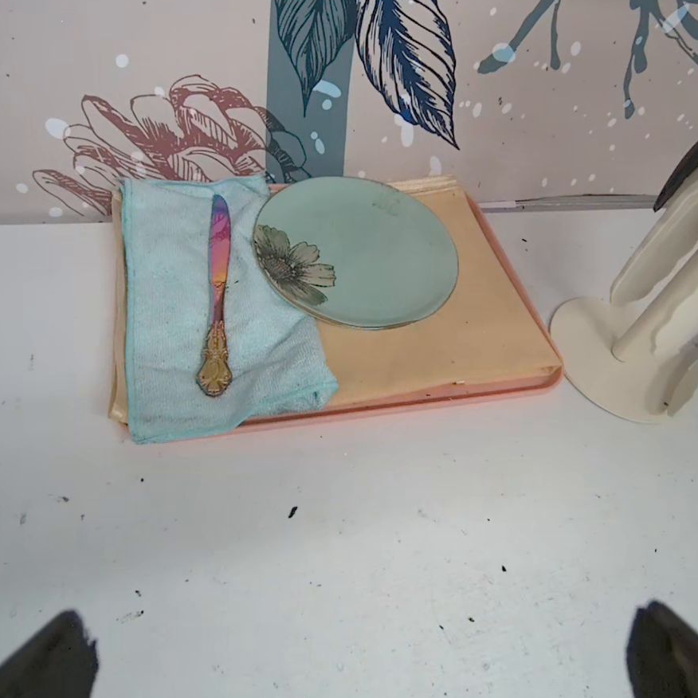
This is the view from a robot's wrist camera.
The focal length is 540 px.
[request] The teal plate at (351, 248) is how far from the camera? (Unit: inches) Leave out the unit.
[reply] 20.9
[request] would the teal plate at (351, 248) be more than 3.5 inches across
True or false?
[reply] True
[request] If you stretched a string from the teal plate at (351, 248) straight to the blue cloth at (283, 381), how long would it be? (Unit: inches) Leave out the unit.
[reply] 7.3
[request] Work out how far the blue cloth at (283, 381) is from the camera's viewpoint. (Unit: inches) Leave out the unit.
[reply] 15.3
